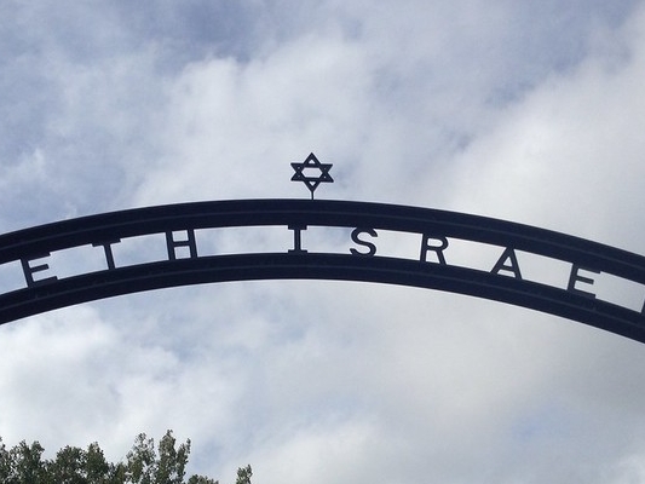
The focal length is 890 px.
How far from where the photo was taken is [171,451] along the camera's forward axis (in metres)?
25.1

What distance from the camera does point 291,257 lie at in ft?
37.0

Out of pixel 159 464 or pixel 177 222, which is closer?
pixel 177 222

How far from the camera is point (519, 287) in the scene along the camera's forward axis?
11246 mm

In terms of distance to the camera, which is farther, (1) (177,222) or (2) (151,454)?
(2) (151,454)

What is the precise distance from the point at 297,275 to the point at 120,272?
7.25 feet

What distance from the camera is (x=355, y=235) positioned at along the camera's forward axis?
11436mm

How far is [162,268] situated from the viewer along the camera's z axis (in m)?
11.1

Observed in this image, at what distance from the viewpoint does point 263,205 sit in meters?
11.2

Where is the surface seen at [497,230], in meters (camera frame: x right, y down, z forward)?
(2.21, -0.14, 11.25)

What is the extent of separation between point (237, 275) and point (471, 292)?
297 centimetres

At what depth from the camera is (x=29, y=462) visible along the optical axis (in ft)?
84.7

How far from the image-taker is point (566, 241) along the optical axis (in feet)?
36.9

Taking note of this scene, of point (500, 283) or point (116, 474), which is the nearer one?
point (500, 283)

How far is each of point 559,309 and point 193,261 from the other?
465 cm

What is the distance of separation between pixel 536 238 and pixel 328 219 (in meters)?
2.62

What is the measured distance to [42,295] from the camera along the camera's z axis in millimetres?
10816

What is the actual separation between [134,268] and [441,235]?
12.7ft

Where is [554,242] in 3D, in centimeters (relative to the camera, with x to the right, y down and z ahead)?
(292, 1, 1124)

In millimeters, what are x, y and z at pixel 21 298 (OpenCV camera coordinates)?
(-3673, 686, 10755)

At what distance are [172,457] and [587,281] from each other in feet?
54.6
